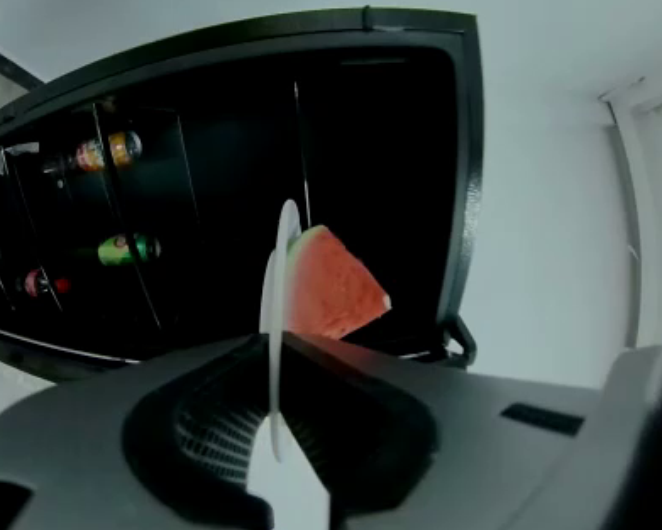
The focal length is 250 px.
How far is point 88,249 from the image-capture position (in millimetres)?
376

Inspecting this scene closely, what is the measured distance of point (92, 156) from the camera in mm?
292

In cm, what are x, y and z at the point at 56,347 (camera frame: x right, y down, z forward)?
(-41.6, 16.1, 26.5)

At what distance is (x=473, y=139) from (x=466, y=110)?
0.03 meters

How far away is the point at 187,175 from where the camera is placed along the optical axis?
0.39m

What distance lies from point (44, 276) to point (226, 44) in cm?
52.2

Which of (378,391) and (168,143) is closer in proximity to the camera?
(378,391)

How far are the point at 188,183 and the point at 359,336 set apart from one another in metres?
0.38

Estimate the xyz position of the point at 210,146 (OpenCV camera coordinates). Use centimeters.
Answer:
(-20.2, -20.0, 37.0)

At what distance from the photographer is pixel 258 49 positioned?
0.16 meters

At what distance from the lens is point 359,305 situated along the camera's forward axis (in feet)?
0.52

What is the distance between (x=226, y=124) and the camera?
0.36 meters

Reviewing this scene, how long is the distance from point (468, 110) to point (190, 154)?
1.362 feet

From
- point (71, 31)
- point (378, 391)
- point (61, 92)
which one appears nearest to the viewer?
point (378, 391)

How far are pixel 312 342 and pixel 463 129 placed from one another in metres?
0.23

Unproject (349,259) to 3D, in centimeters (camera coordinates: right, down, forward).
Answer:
(1.2, -0.3, 16.0)

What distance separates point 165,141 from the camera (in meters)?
0.35

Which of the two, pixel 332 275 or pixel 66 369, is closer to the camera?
pixel 332 275

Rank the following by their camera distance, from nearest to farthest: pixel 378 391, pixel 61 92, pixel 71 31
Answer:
pixel 378 391 → pixel 61 92 → pixel 71 31

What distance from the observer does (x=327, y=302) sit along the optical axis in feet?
0.49

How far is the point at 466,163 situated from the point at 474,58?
0.10 m

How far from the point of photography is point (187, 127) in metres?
0.35

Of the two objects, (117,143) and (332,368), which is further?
(117,143)
